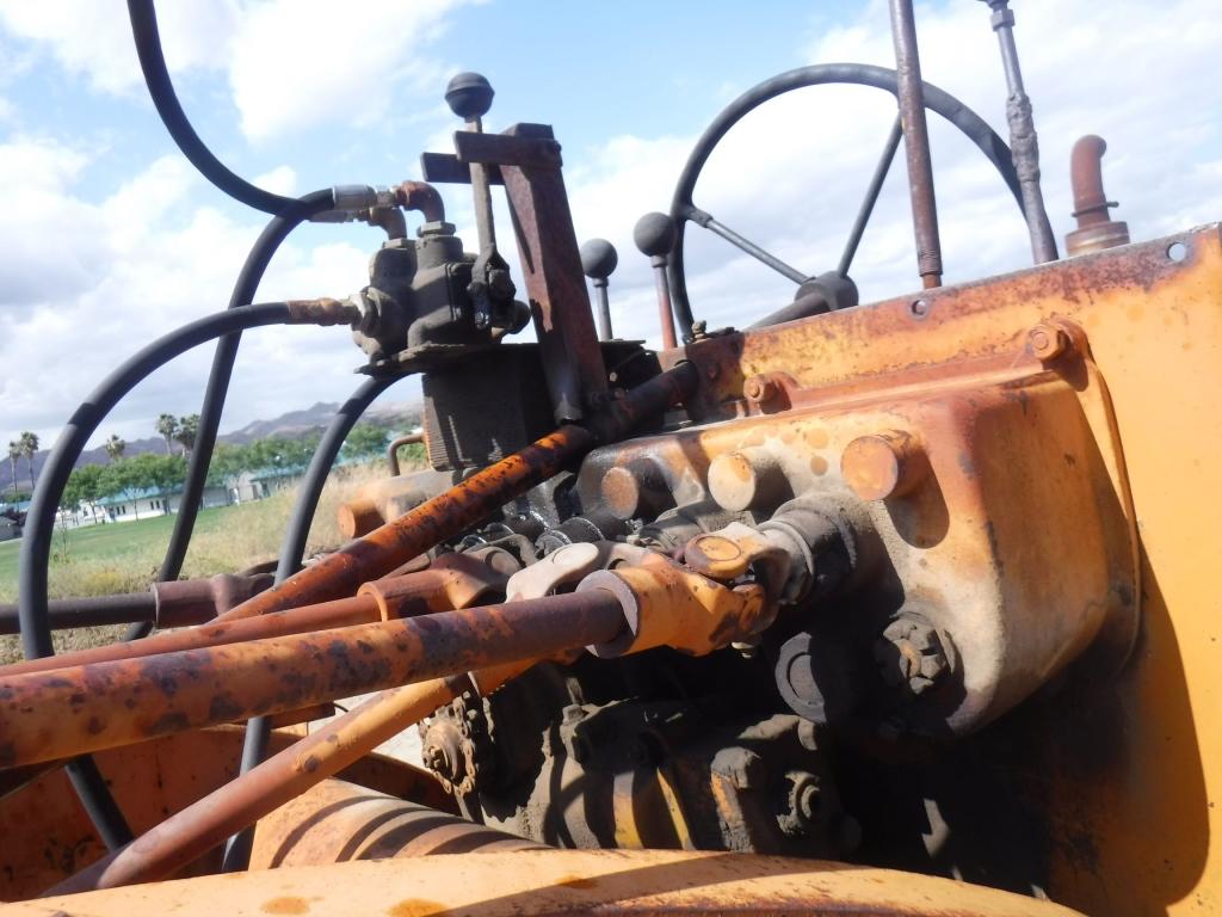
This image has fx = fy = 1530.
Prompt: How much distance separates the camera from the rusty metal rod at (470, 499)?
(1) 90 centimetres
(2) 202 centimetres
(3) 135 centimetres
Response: 3

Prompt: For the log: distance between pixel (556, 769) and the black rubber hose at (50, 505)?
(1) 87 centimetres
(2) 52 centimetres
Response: 2

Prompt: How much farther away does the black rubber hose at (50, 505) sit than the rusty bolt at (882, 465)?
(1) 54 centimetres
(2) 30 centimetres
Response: 2

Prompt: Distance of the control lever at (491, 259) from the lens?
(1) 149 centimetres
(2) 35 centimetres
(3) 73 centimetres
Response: 1

